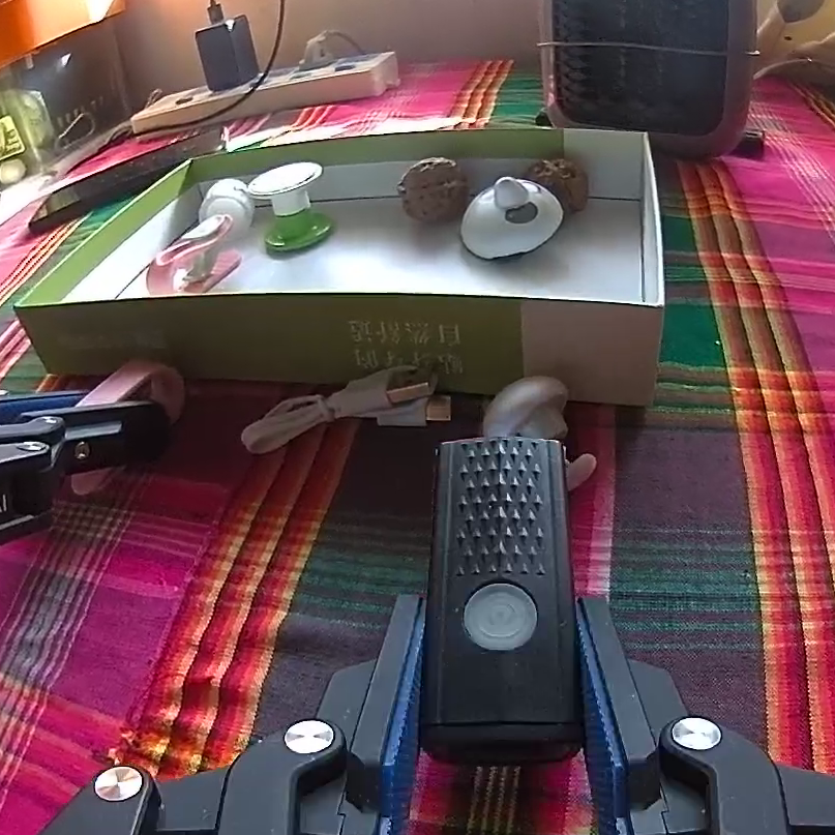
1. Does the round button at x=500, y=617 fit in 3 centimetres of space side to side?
Yes
